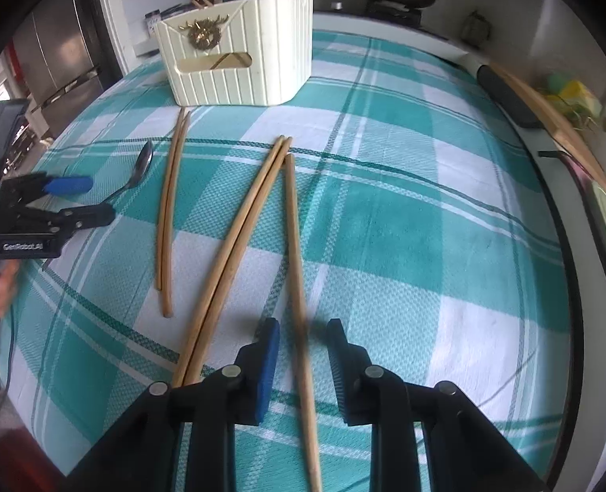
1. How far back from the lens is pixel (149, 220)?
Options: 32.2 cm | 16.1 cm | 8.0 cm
16.1 cm
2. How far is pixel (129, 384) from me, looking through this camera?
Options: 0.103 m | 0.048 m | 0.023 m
0.103 m
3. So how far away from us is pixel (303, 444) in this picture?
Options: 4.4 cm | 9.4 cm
9.4 cm
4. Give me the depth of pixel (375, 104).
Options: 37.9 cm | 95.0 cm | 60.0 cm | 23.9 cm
23.9 cm
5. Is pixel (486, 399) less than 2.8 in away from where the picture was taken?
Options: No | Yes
No
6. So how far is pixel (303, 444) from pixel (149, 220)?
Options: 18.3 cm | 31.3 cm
18.3 cm
